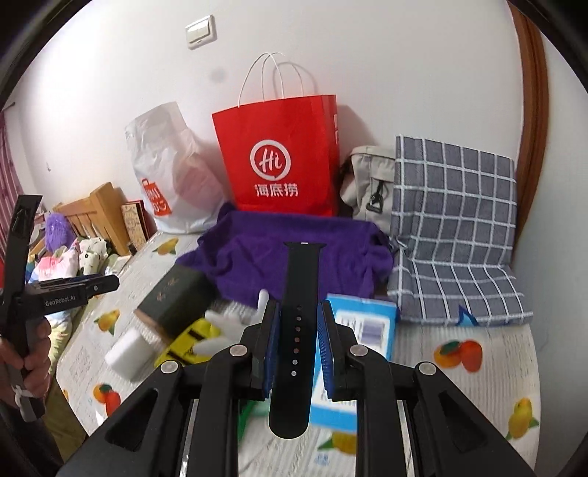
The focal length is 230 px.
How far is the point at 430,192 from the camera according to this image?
308 mm

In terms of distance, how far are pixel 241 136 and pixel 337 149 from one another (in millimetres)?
201

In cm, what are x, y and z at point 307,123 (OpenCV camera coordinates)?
(1.6, -22.0, 35.1)

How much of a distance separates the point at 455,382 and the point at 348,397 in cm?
26.0

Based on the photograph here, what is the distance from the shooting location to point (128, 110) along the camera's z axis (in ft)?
1.67

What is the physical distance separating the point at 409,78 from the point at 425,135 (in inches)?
5.32

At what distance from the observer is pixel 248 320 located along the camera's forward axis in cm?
32.8

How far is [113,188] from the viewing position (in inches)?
30.34

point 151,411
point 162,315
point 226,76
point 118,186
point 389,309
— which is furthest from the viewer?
point 118,186

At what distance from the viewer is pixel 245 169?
44.4cm

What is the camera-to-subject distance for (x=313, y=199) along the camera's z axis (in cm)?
44.5

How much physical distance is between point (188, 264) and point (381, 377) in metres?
0.41

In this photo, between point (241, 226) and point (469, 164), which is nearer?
point (469, 164)

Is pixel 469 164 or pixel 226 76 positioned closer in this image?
pixel 469 164

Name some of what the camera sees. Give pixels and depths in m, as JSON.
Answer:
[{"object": "beige bag", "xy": [368, 187], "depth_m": 0.415}, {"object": "grey checked cushion", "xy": [452, 228], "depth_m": 0.324}, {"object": "black watch strap", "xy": [298, 330], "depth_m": 0.109}]

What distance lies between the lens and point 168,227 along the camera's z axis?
21.02 inches

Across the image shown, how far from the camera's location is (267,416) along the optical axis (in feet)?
0.70

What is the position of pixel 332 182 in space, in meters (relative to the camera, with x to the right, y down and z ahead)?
(0.066, -0.133, 0.432)
